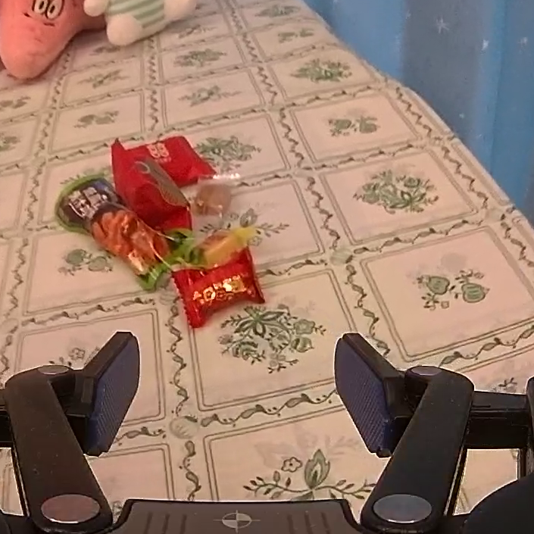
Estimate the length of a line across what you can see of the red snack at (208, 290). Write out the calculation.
Real span ≈ 4.2 cm
Opposite edges: (182, 300), (255, 274)
Apparent span = √((255 - 182)² + (300 - 274)²) = 77 px
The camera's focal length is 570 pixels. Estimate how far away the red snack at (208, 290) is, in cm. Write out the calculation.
Depth = focal length × real span / apparent span = 570 × 4.2 / 77 = 31.1 cm
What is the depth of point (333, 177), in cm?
38.2
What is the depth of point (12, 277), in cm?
35.3
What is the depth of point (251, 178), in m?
0.395
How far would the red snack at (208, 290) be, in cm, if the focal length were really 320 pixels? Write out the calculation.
Depth = focal length × real span / apparent span = 320 × 4.2 / 77 = 17.5 cm
